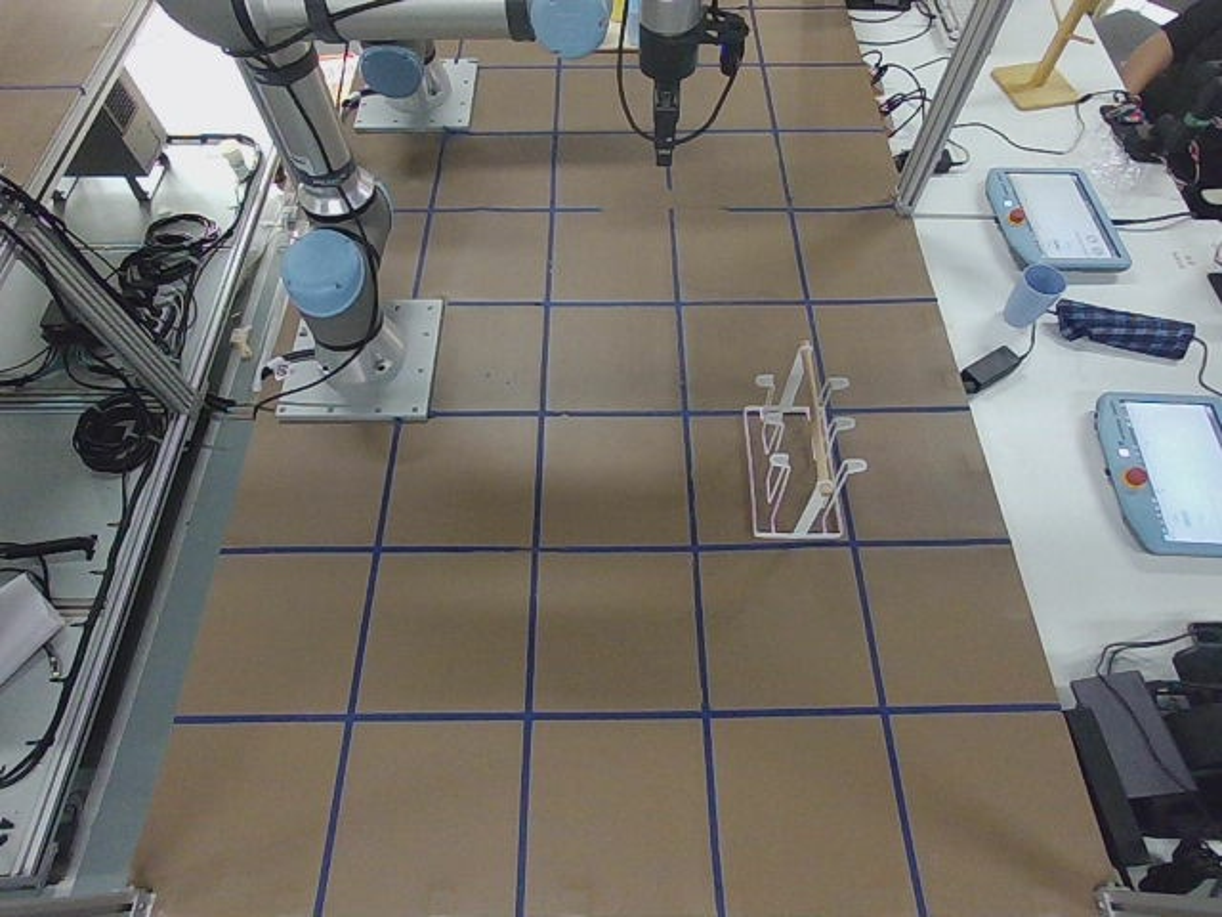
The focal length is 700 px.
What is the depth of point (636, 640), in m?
0.994
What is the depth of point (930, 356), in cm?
122.7
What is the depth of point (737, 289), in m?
1.308
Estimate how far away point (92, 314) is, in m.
1.608
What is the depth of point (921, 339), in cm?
125.2
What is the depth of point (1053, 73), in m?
1.718
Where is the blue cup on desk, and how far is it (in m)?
(1037, 285), 1.301 m
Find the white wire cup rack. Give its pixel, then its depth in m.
(797, 480), 1.115 m
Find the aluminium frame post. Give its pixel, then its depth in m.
(980, 37), 1.101 m
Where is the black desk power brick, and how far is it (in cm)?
(995, 363), 129.2 cm
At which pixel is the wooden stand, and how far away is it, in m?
(1028, 86), 1.711 m
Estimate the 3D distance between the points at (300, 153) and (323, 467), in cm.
46.6
